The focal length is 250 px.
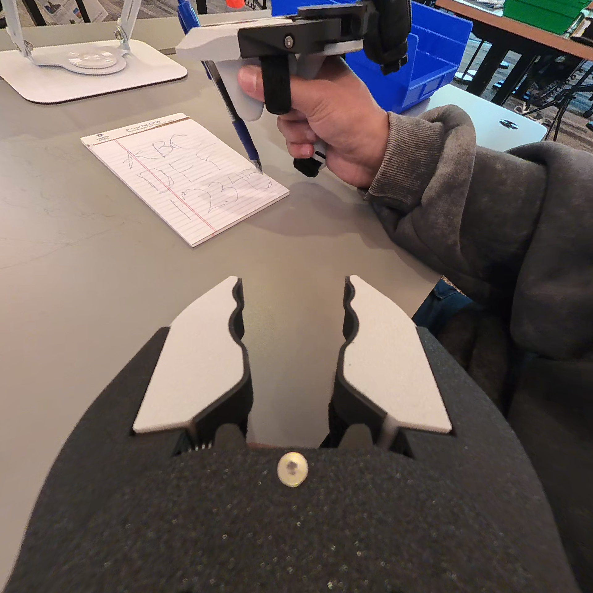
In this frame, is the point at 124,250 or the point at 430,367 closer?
the point at 430,367

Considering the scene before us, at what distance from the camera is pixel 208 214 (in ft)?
0.810

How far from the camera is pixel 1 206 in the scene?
0.221m

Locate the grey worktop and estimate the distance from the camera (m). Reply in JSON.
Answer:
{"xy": [80, 273], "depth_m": 0.198}

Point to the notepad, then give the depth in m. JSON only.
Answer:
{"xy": [184, 176], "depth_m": 0.272}

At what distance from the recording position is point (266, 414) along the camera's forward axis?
6.41 inches

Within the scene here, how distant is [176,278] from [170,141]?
204mm

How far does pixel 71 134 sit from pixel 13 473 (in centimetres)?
33.8

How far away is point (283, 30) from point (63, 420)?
0.933 feet

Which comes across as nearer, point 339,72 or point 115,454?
point 115,454

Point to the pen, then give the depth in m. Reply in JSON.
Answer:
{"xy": [239, 128], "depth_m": 0.244}

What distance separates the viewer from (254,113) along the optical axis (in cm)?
22.0

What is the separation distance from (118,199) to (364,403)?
11.40 inches

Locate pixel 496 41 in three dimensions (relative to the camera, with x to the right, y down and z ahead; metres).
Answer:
(0.947, -1.211, 1.180)

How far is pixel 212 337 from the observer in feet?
0.281

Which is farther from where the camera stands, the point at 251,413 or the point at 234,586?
the point at 251,413

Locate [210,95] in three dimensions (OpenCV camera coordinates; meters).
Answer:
(-0.132, -0.306, 0.380)

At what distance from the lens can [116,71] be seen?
0.366 m

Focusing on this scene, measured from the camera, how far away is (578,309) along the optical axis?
0.181 m

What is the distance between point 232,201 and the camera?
0.855 feet
